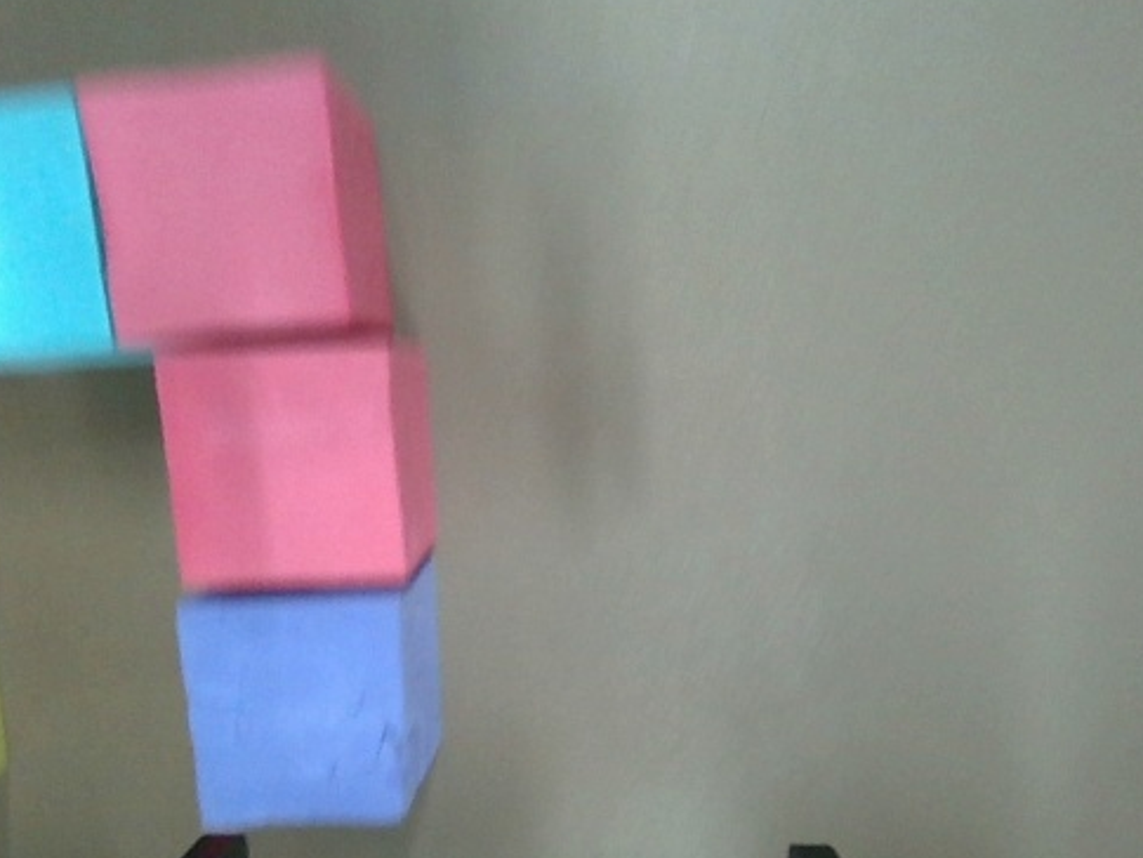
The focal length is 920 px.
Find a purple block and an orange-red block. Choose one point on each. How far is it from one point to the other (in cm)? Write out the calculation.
Purple block: at (312, 687), depth: about 23.6 cm
Orange-red block: at (300, 453), depth: about 22.8 cm
Gap in the image plane: about 6.0 cm
Depth gap = 23.6 - 22.8 = 0.8 cm
Total distance = sqrt(gap in the image plane^2 + depth gap^2) = sqrt(6.0^2 + 0.8^2) = 6.1 cm
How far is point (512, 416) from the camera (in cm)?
28.4
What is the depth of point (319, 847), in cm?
30.9
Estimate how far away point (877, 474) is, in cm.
28.7
